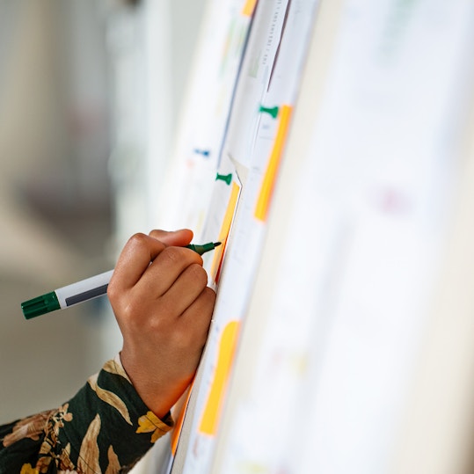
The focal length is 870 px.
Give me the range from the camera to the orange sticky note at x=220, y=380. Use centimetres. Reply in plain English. Seen from the camera, the orange sticky note at x=220, y=380 lies at a depth of 46.3 centimetres.
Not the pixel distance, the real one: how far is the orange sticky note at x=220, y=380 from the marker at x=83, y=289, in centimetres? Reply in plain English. As the crow flies, the orange sticky note at x=220, y=380 to the marker at x=83, y=289 is 18.8 centimetres.
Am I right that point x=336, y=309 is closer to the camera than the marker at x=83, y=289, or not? Yep.
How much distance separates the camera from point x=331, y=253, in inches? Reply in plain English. From the lens, point x=331, y=253 is about 15.2 inches away.
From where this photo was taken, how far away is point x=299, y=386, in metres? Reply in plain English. The z-distance from the camera to point x=299, y=386 is 0.391 metres.
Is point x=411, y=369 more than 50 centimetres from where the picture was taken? Nope.
